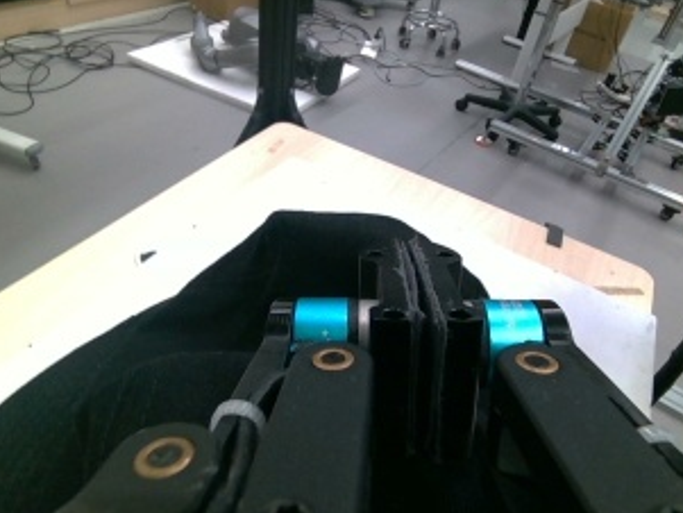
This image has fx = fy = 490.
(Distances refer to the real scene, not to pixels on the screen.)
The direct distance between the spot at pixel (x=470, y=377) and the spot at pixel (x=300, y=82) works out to 231 cm.
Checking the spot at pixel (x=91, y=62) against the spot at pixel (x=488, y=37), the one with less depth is the spot at pixel (x=91, y=62).
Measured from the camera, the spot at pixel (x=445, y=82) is 262 cm away.
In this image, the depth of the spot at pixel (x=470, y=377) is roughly 8 cm.
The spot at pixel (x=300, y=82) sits 224 cm from the camera.
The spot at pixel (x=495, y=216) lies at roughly 68 cm from the camera.
